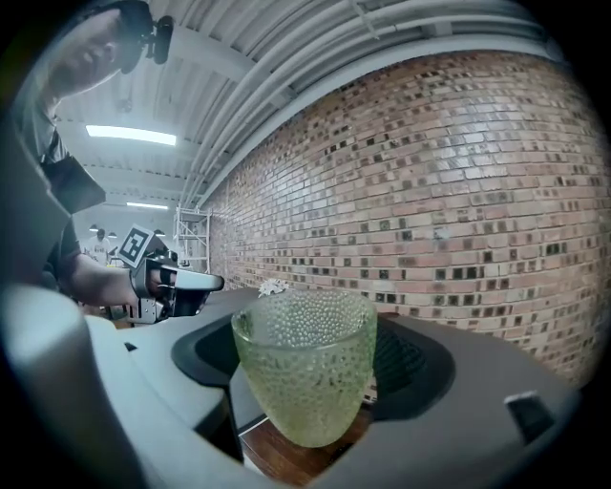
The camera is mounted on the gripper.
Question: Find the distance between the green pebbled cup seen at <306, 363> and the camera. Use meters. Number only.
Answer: 0.047

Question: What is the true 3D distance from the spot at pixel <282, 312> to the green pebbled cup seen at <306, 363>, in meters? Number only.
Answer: 0.051

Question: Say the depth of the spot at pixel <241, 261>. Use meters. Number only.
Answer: 1.582

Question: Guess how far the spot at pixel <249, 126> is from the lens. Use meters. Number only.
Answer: 1.663

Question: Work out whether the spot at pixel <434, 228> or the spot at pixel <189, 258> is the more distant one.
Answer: spot at pixel <189, 258>

